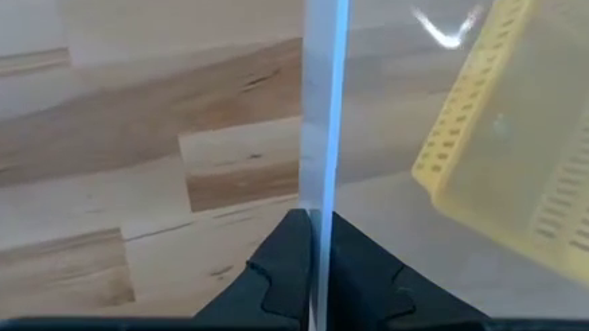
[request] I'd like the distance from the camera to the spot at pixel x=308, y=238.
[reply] 8.8cm
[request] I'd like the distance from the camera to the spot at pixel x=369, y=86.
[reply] 25.7cm
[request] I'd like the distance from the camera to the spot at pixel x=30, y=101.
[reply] 22.2cm
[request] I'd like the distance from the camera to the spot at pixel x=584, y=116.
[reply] 25.5cm
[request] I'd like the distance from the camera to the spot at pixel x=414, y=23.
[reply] 25.7cm
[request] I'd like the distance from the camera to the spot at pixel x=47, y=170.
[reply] 22.8cm
